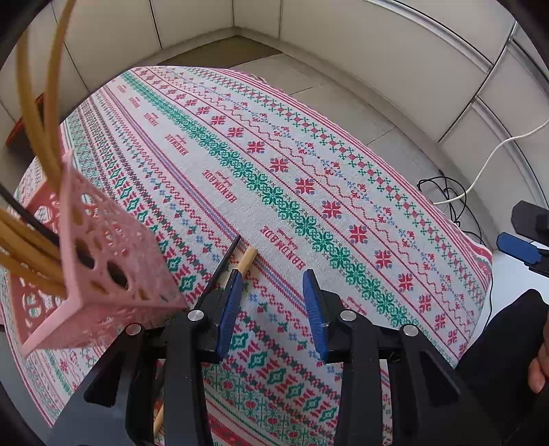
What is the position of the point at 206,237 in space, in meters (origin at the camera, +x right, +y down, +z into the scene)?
(-0.052, 0.009, 0.154)

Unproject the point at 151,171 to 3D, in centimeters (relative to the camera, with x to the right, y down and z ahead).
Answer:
(-11.8, -5.1, 17.4)

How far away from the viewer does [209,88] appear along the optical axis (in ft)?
0.73

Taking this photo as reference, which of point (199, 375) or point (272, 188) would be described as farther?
point (272, 188)

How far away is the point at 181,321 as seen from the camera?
7.0cm

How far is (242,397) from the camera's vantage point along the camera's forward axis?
112 mm

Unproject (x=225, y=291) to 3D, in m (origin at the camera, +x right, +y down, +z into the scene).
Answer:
(-0.023, 0.031, 0.095)

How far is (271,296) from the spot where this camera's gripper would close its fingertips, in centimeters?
1.8

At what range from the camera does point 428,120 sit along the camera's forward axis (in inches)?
17.09

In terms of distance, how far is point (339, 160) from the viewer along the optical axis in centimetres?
18.2

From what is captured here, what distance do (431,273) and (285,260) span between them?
0.433 feet

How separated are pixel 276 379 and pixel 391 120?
76.5 centimetres

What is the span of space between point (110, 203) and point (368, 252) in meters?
0.18

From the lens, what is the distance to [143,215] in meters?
0.16

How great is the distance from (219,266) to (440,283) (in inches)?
7.47

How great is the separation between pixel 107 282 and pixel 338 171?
0.18 metres

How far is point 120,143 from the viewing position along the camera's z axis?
0.620 ft

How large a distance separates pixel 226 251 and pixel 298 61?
0.93 m

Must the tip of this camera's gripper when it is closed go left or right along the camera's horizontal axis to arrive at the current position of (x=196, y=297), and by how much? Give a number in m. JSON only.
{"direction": "left", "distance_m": 0.056}

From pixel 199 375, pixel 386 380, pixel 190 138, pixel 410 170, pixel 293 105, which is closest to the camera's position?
pixel 199 375

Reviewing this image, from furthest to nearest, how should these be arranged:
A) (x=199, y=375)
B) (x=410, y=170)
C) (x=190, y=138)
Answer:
(x=410, y=170), (x=190, y=138), (x=199, y=375)

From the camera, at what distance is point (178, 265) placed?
0.14 metres

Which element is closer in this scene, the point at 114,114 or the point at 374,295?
the point at 374,295

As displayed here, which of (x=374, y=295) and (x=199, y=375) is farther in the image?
(x=374, y=295)

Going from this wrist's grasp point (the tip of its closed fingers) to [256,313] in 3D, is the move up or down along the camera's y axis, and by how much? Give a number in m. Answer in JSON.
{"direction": "down", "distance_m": 0.026}

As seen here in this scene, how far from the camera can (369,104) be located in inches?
24.32

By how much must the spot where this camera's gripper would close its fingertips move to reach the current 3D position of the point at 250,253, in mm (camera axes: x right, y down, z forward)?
(-16, -15, 14)
